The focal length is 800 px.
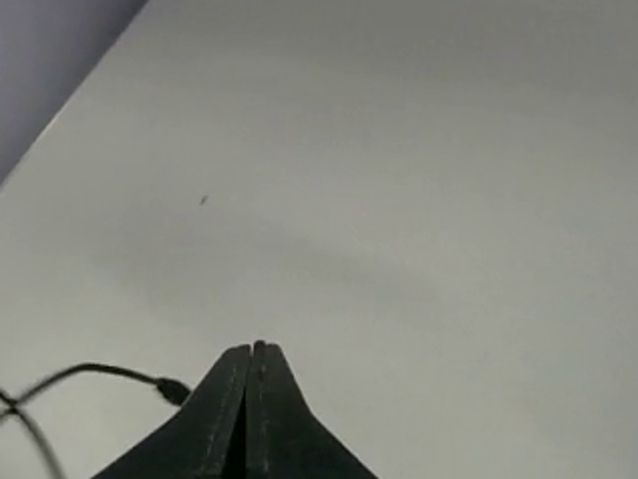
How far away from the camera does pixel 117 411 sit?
0.534 metres

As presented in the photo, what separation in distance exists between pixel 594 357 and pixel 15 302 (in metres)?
0.475

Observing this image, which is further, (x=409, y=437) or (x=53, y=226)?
(x=53, y=226)

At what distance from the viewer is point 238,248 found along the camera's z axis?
22.28 inches

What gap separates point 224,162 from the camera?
0.630 meters

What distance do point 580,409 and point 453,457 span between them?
0.067 meters

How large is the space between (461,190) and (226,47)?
1.037ft

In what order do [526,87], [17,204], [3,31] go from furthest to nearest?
1. [3,31]
2. [17,204]
3. [526,87]

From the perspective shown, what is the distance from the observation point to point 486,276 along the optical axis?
454 mm

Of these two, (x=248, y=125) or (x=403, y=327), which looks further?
(x=248, y=125)

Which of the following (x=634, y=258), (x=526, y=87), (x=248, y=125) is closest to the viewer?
(x=634, y=258)

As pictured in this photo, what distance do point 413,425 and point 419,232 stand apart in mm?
127

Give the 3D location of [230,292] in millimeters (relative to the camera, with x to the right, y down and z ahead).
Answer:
(-61, 37, 544)

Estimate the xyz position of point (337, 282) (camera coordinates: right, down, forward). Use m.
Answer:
(0.011, 0.028, 0.505)

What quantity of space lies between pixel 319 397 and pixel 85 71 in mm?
565

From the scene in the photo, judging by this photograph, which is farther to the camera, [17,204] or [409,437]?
[17,204]

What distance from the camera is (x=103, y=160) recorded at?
0.718 metres

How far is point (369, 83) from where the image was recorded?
599 mm

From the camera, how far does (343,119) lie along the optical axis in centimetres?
58.9

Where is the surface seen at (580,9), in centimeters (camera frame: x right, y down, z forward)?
(17.3, -15.3, 53.8)

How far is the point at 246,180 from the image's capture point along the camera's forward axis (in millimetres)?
604

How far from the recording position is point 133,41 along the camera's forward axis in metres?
0.816

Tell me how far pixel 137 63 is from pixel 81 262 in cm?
23.8
